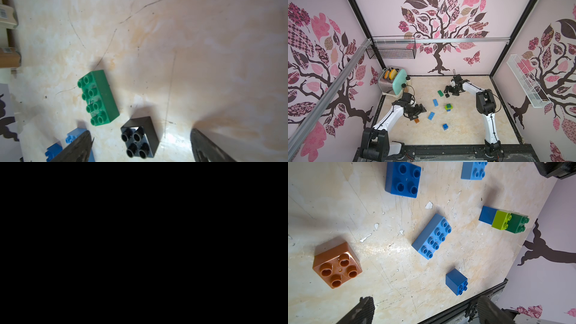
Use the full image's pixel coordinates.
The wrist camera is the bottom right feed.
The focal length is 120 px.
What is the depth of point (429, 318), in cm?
32.0
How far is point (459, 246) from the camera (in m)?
0.271
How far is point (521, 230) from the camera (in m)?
0.220
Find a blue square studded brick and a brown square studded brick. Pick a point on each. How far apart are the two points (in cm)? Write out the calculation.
Blue square studded brick: at (402, 178), depth: about 12.2 cm
Brown square studded brick: at (337, 265), depth: about 11.8 cm
Gap across the image: about 10.5 cm
Depth gap = 12.2 - 11.8 = 0.4 cm
Straight-line distance = sqrt(gap across the image^2 + depth gap^2) = sqrt(10.5^2 + 0.4^2) = 10.5 cm
